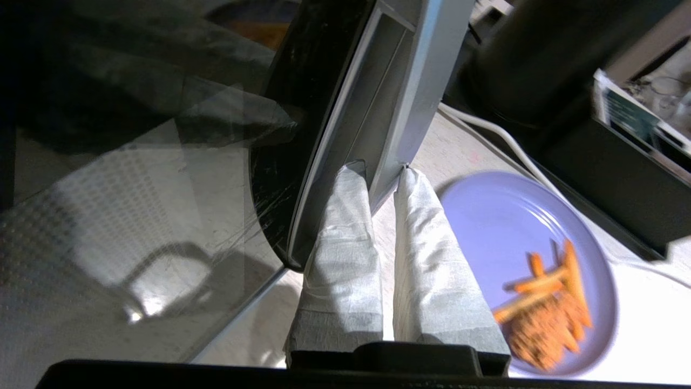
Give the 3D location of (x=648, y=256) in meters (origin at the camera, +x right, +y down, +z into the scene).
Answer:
(0.330, 0.068, 0.377)

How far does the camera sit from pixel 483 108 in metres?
0.380

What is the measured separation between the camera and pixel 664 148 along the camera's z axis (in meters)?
0.329

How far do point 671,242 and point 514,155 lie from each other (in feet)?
0.650

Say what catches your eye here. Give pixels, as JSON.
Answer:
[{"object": "white cable", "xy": [512, 143]}]

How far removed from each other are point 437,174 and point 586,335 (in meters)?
0.179

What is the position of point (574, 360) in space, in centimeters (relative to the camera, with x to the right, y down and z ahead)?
(17.3, 12.6, 26.2)

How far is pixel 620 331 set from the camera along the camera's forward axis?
12.93 inches

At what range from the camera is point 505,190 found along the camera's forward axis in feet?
1.093

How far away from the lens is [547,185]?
354mm

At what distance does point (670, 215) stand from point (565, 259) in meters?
0.146

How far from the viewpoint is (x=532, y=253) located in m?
0.313

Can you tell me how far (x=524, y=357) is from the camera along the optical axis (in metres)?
0.254

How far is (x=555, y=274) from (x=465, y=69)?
0.760 ft

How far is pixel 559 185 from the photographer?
14.72 inches
